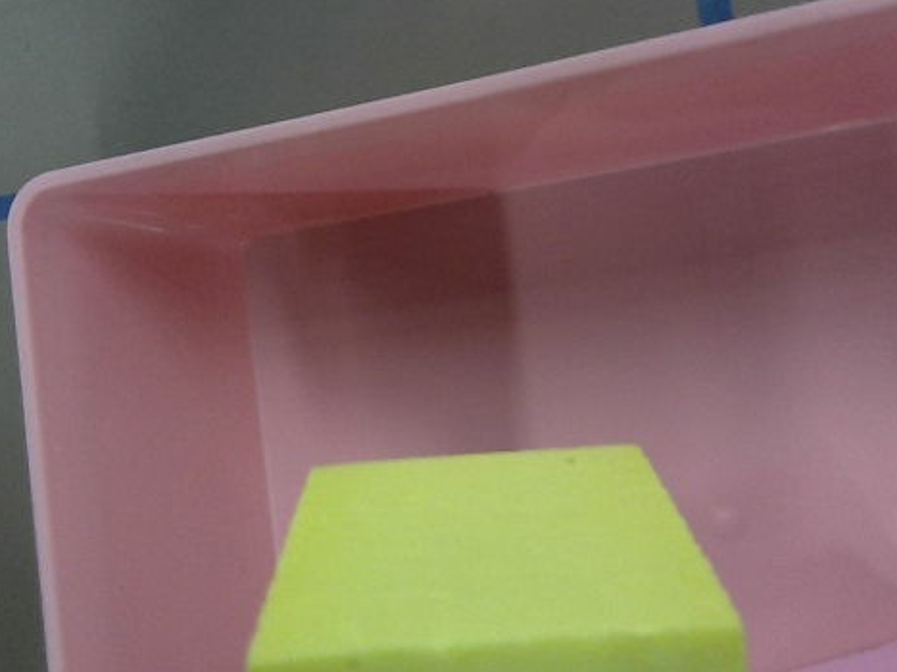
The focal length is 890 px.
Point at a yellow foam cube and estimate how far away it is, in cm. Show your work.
Position in the image: (496, 569)
Opposite edges: (279, 569), (713, 569)
Span in pixels = 713 - 279 = 434 px
Real span ≈ 4.9 cm
Depth = focal length · real span / span in pixels = 890 · 4.9 / 434 = 10.0 cm
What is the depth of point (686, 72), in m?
0.194
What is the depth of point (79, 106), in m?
0.345
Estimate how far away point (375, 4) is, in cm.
30.6
